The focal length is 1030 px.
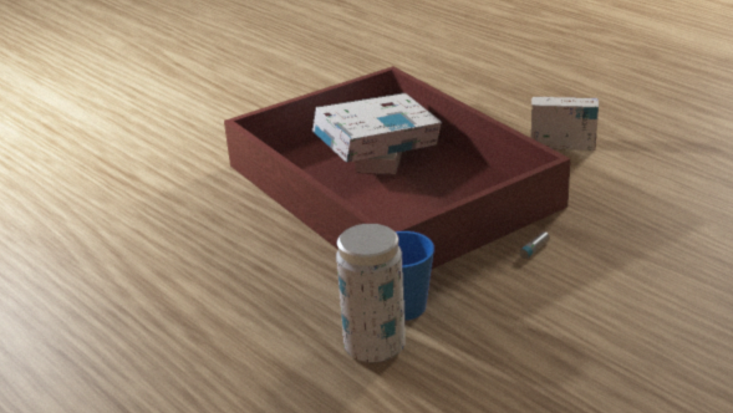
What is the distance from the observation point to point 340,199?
4.243ft

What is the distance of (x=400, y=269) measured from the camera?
1.091m

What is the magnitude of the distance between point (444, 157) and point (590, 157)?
21.5 centimetres

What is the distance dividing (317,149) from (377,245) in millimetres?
515

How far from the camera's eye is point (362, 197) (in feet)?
4.717

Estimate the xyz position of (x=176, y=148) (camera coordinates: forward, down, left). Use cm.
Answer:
(159.8, -8.8, 28.9)

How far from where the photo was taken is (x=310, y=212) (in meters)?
1.363

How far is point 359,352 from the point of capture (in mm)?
1126

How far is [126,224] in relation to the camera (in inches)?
55.72

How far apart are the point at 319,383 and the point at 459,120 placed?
1.805 feet

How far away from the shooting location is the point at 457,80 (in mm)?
1764

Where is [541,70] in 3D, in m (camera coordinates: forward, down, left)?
(1.783, -0.237, -0.304)

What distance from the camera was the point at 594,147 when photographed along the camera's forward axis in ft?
4.991

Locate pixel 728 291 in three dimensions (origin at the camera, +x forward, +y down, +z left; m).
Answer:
(1.207, 0.102, -0.432)

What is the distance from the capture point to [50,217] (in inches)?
56.81

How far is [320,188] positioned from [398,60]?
1.941 ft
